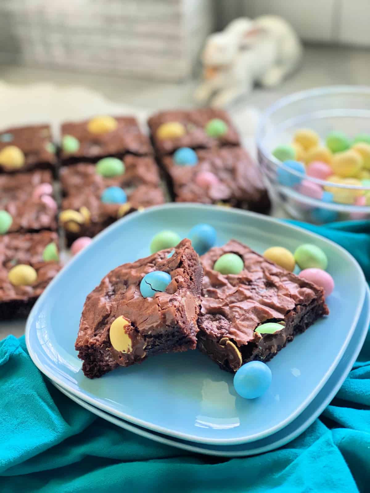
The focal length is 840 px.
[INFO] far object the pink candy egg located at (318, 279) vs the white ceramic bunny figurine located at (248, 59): The white ceramic bunny figurine
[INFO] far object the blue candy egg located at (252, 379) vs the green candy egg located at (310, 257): The green candy egg
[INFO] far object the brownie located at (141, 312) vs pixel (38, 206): Pixel (38, 206)
